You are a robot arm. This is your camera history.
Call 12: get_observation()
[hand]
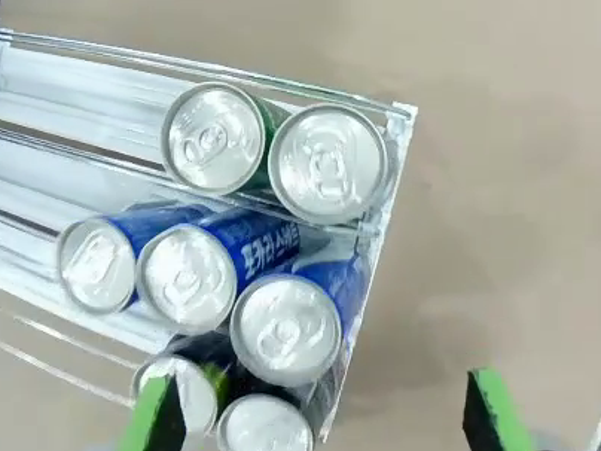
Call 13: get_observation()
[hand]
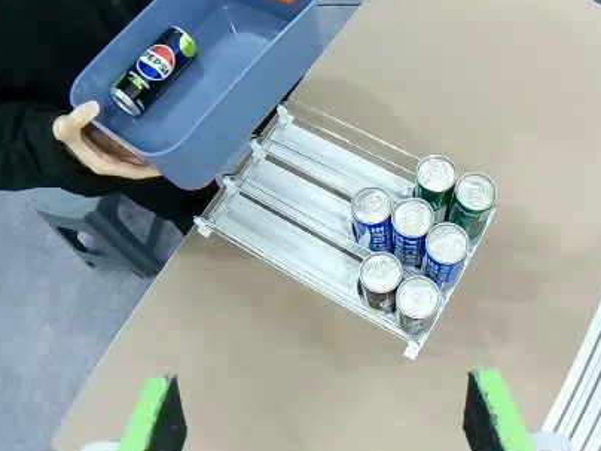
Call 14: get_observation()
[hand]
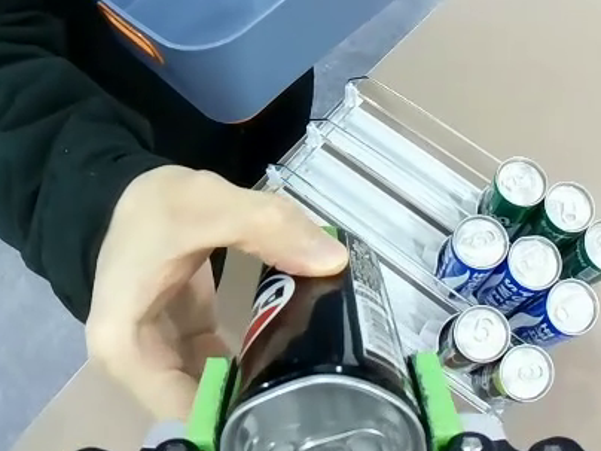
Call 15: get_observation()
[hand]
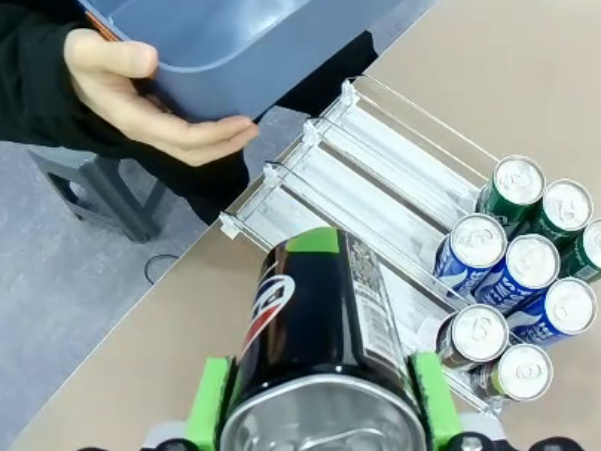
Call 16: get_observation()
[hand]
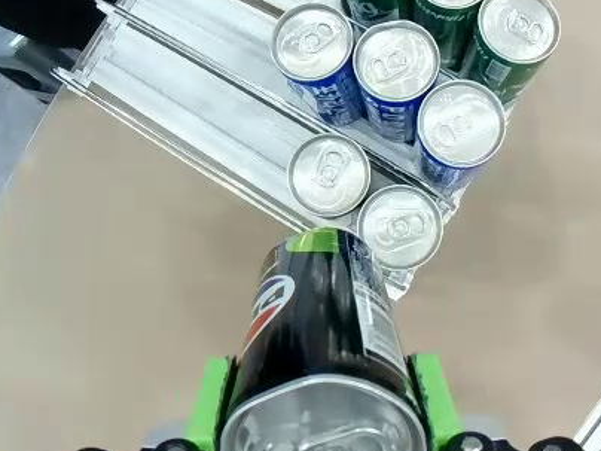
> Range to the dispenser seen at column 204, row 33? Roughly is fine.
Approx. 470 millimeters.
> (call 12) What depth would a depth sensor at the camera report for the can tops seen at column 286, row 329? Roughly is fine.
Approx. 242 millimeters.
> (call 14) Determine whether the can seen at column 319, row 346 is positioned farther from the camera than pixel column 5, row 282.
No.
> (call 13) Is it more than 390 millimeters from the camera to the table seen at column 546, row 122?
Yes.
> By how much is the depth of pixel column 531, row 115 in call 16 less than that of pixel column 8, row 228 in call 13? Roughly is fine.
1544 millimeters.
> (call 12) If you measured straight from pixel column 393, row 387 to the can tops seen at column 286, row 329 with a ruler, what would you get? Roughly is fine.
Approx. 174 millimeters.
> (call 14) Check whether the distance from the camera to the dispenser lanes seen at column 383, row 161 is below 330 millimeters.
No.
